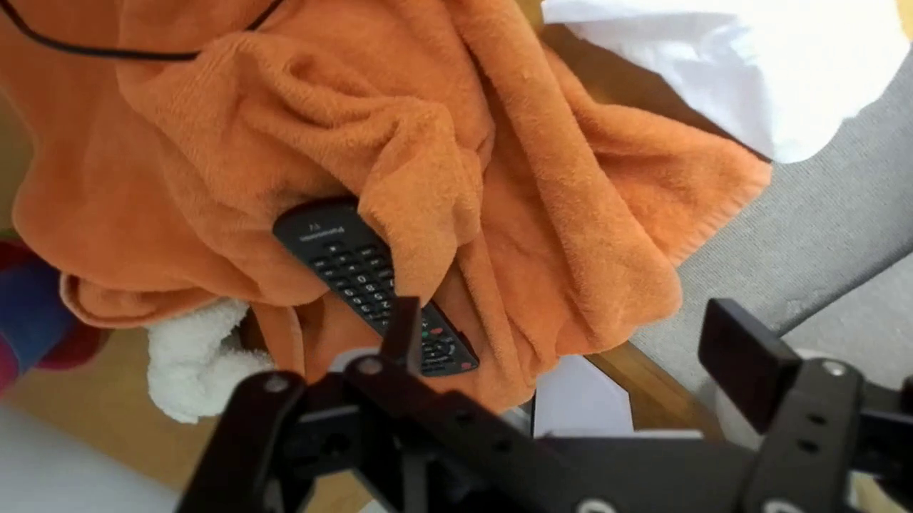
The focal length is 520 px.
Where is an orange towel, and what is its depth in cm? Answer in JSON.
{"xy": [428, 171], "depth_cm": 24.6}
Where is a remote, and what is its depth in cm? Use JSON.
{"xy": [360, 288], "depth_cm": 31.5}
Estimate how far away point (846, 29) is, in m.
0.277
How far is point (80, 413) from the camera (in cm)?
52.0
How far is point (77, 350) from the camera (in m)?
0.405
